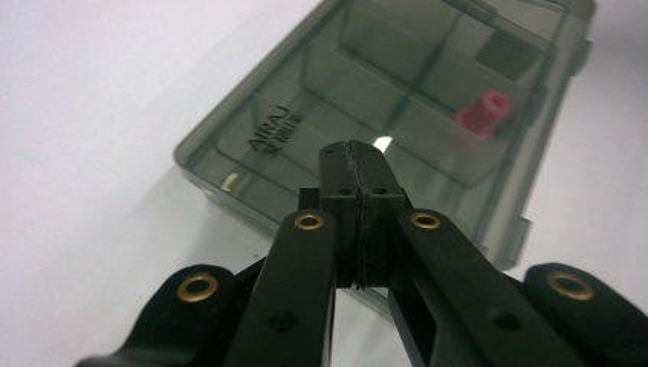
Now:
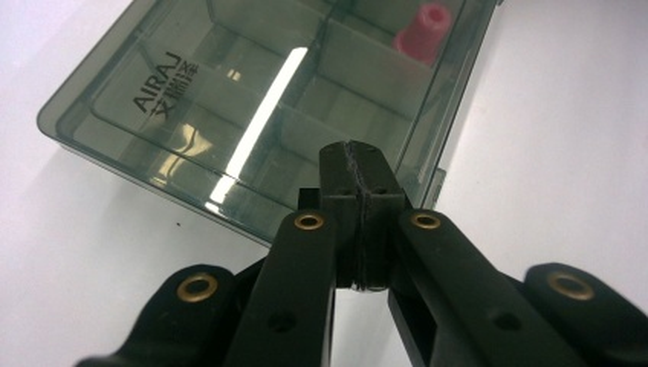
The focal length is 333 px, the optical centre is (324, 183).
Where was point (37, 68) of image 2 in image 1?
[158, 110]
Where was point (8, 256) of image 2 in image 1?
[111, 263]
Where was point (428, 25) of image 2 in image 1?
[491, 108]
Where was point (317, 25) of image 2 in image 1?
[396, 99]
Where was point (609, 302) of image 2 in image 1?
on the gripper
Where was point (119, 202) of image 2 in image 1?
[208, 229]
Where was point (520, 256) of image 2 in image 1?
hidden
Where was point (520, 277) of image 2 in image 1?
hidden
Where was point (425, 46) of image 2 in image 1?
[486, 125]
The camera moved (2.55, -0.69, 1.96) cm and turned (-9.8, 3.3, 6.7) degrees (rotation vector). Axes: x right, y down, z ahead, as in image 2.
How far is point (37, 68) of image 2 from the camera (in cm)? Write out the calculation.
In image 1: (158, 110)
Lens distortion: small
With the camera's turn undone = (158, 110) rotated by (9.8, -3.3, -6.7) degrees = (113, 67)
Shift in x = 113 - 37 = 76 px
Pixels from centre = 113 - 324 = -211 px
Depth = (focal length * move right - pixels from centre * move ahead) / shift = (333 * 2.55 - (-211) * 1.96) / 76 = (849.15 - (-413.56)) / 76 = 1262.71 / 76 = 16.6 cm
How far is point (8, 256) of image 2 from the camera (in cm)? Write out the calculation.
In image 1: (111, 263)
Lens distortion: small
With the camera's turn undone = (111, 263) rotated by (9.8, -3.3, -6.7) degrees = (98, 232)
Shift in x = 98 - 8 = 90 px
Pixels from centre = 98 - 324 = -226 px
Depth = (focal length * move right - pixels from centre * move ahead) / shift = (333 * 2.55 - (-226) * 1.96) / 90 = (849.15 - (-442.96)) / 90 = 1292.11 / 90 = 14.4 cm
